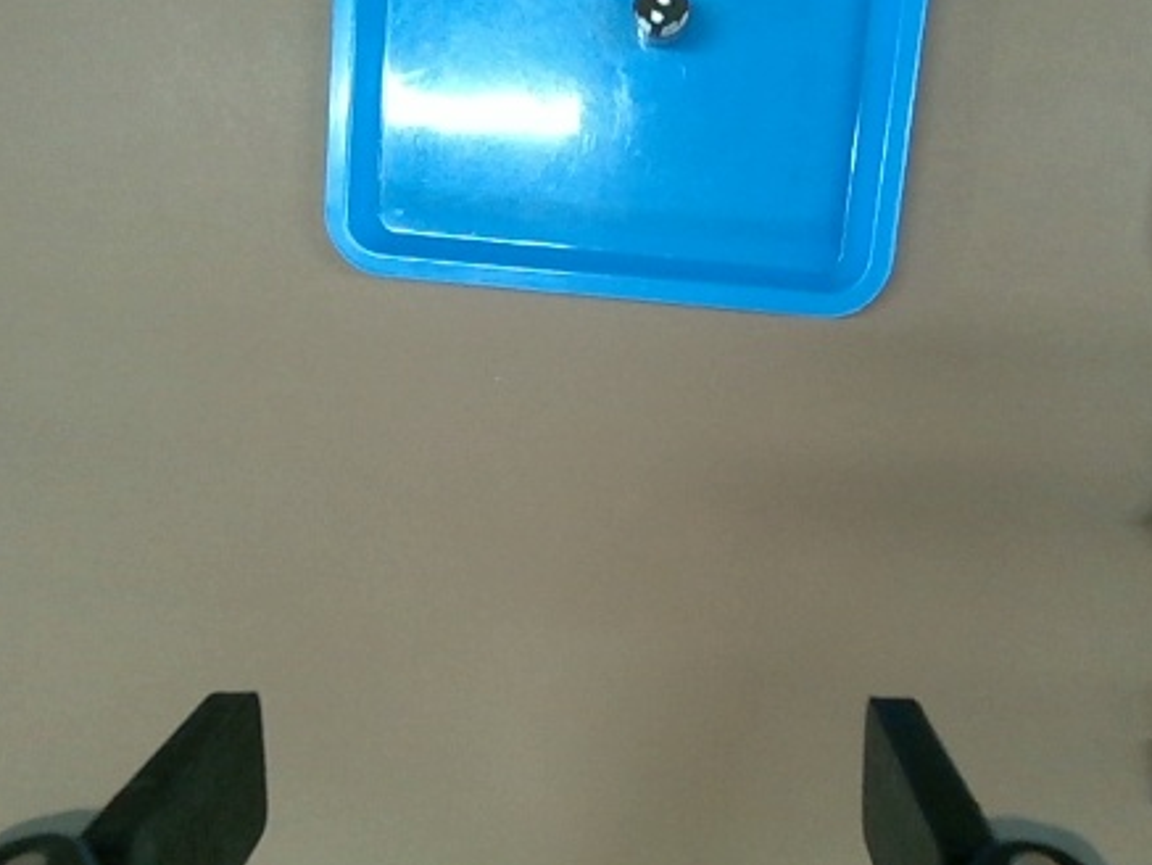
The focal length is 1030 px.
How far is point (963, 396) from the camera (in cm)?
63.2
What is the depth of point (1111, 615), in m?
0.65
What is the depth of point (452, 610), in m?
0.67
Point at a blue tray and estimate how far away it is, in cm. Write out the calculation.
Pixel: (533, 146)
Endpoints: (334, 32), (915, 82)
Size in the image = √((915 - 334)² + (82 - 32)²) = 583 px
Actual size ≈ 33.4 cm
Depth = focal length × actual size / size in the image = 1030 × 33.4 / 583 = 59.0 cm
